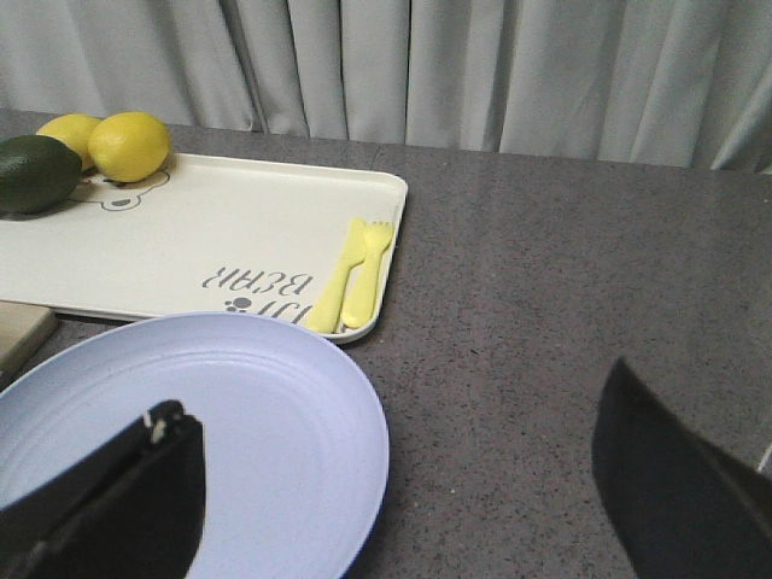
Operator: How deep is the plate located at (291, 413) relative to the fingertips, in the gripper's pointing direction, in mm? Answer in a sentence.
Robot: Measured along the approach axis, the fingertips are short of the plate located at (291, 413) by 211 millimetres.
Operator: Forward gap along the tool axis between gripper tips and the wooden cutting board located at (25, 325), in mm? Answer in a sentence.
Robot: The axial distance from the jaws to the wooden cutting board located at (25, 325) is 272 millimetres.
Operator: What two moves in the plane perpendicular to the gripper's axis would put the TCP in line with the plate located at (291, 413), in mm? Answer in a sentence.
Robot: Aligning the claw with the plate located at (291, 413) in the gripper's own frame takes 60 millimetres left and 134 millimetres down.
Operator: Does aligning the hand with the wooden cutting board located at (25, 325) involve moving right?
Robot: No.
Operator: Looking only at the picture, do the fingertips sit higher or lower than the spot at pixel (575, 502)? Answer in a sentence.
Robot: In the picture, the fingertips appear higher than the spot at pixel (575, 502).
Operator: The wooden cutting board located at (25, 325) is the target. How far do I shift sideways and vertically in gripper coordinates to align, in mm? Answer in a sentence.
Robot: Aligning the claw with the wooden cutting board located at (25, 325) in the tool frame takes 248 millimetres left and 104 millimetres down.
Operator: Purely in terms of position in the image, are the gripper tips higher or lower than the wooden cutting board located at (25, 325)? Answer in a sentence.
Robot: The gripper tips are lower in the image.
